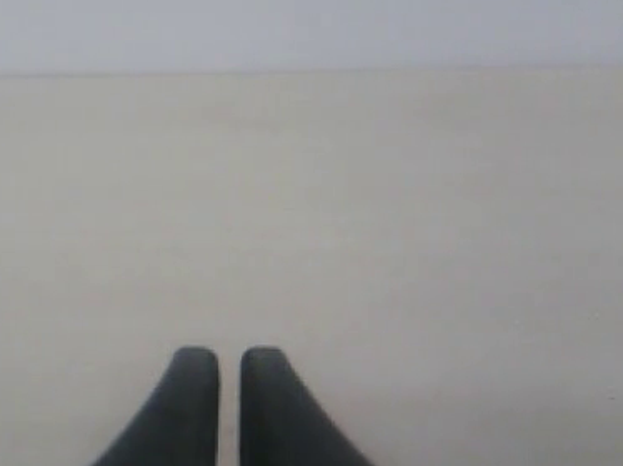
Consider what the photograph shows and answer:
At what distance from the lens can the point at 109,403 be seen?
37.0 centimetres

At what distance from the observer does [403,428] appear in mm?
361

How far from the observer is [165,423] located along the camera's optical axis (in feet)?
0.298

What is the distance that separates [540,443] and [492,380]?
39mm

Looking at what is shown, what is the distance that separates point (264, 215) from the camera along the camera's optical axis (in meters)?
0.503

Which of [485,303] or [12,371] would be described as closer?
[12,371]

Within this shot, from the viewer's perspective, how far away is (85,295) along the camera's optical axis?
1.429 ft

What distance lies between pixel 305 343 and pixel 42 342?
13.2cm

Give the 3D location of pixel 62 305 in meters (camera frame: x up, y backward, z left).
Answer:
(-0.039, -0.429, 0.133)

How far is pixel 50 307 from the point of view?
1.402 feet

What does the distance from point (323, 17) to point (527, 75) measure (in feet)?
0.553

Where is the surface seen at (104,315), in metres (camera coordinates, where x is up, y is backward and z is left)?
(-0.043, -0.423, 0.109)

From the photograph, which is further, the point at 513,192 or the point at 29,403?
the point at 513,192

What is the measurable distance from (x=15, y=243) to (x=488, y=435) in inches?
11.35

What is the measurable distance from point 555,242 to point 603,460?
157mm

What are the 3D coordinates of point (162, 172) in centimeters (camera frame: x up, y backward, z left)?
(4.1, -54.9, 10.1)

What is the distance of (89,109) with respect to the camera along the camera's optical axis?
63.3cm

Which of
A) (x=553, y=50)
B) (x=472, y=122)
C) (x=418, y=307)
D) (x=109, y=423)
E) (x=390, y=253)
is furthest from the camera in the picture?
(x=553, y=50)

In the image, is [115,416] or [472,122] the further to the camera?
[472,122]

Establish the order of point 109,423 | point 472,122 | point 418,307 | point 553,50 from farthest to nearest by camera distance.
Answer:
point 553,50 → point 472,122 → point 418,307 → point 109,423

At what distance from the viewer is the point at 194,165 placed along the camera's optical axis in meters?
0.555

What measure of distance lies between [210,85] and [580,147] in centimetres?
28.7

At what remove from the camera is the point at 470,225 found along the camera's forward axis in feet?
1.613
